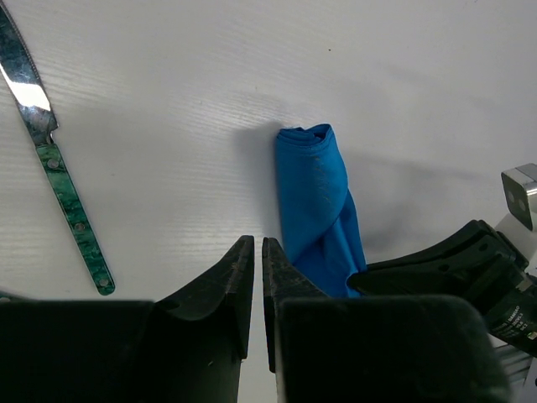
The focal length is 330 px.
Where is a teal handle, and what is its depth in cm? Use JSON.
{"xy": [49, 153], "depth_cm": 21.4}
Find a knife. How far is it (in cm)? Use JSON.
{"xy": [18, 67], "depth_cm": 19.7}
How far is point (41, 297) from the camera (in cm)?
23.2
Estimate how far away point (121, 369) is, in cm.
2.9
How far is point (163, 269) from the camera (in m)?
0.27
